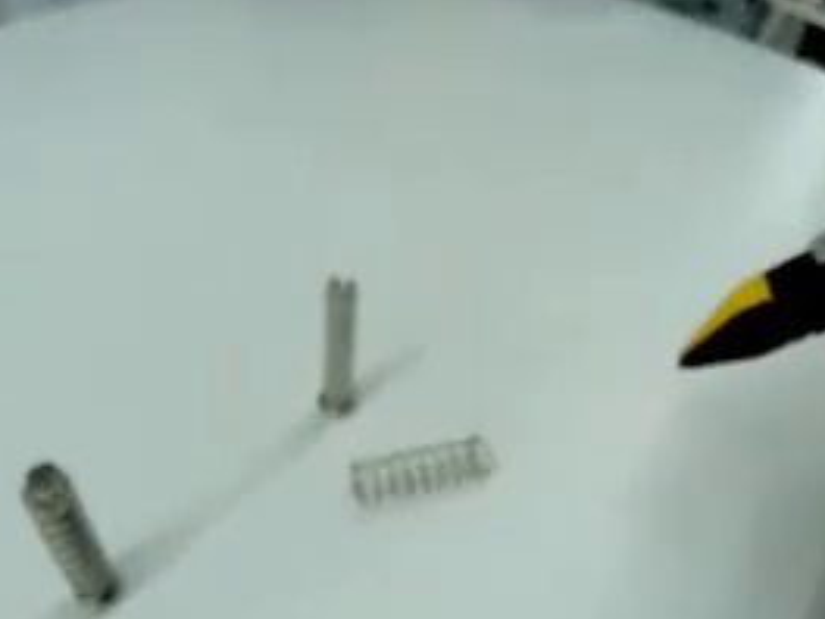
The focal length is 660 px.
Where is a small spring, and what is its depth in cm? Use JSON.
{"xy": [445, 467], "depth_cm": 24.6}
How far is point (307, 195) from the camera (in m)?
0.39
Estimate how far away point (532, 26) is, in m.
0.93
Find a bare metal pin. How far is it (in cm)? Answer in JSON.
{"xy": [342, 295], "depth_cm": 22.4}
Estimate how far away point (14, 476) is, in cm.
19.7
